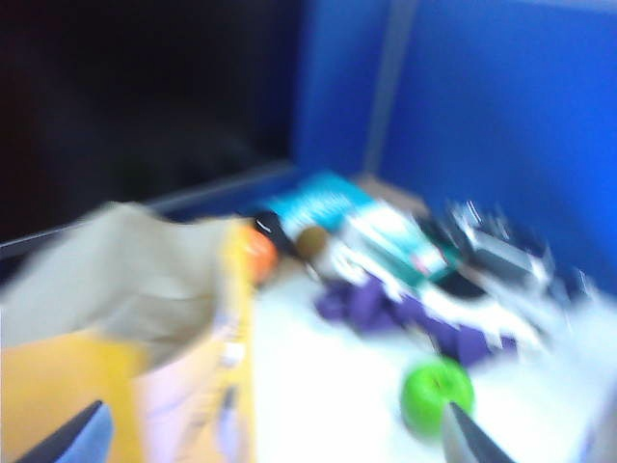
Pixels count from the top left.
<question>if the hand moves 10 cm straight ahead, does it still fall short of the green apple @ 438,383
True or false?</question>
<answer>true</answer>
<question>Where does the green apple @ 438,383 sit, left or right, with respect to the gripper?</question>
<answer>right</answer>
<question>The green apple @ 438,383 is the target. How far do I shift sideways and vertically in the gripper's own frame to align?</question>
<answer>13.4 cm to the right, then 28.2 cm down</answer>
